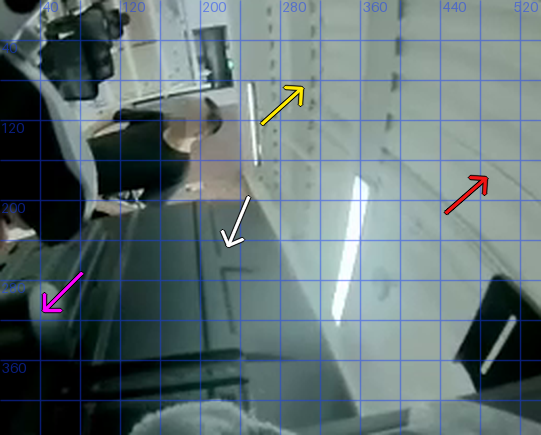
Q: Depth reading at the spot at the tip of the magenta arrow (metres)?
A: 0.149
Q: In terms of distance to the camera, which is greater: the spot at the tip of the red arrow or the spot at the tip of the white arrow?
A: spot at the tip of the red arrow
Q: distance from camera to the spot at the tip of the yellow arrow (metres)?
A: 3.693
